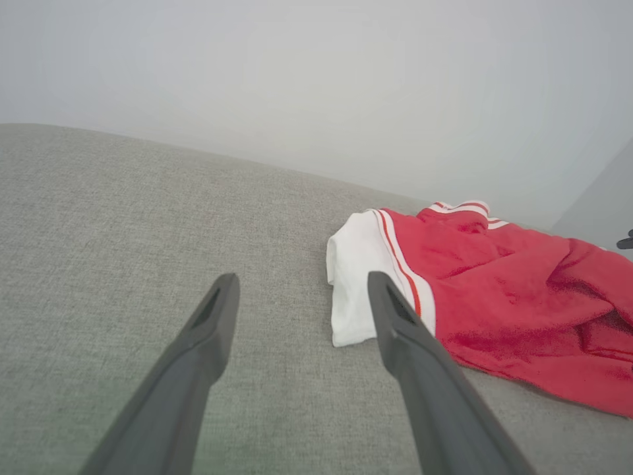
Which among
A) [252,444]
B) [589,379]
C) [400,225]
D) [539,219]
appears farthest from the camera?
[539,219]

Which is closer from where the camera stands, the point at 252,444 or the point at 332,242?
the point at 252,444

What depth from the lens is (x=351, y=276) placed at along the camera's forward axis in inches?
8.08

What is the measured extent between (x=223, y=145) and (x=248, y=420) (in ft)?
1.522

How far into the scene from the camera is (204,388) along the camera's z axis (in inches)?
2.84

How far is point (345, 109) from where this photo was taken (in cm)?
51.7

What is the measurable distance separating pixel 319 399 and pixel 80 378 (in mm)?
116

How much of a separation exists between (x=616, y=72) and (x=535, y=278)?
533mm

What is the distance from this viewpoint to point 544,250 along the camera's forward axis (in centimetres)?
25.9

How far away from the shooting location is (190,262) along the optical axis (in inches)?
8.46

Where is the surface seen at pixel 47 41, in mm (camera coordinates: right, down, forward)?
(-370, -269, 411)

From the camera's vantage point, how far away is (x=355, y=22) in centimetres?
44.0

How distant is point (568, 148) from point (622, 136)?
10.6 cm

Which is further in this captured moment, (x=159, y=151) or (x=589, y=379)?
(x=159, y=151)

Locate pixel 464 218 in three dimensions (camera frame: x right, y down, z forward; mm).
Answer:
(147, -19, 326)

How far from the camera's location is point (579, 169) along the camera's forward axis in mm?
644

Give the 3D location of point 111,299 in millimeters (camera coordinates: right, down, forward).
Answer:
(-117, 35, 181)

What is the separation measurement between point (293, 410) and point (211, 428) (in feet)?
0.131

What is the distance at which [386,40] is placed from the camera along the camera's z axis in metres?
0.458

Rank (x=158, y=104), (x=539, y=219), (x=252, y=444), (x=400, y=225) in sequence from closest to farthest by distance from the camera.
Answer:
1. (x=252, y=444)
2. (x=400, y=225)
3. (x=158, y=104)
4. (x=539, y=219)

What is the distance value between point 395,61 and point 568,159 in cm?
41.3

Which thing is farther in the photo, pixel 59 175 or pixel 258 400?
pixel 59 175

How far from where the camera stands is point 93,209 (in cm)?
23.2
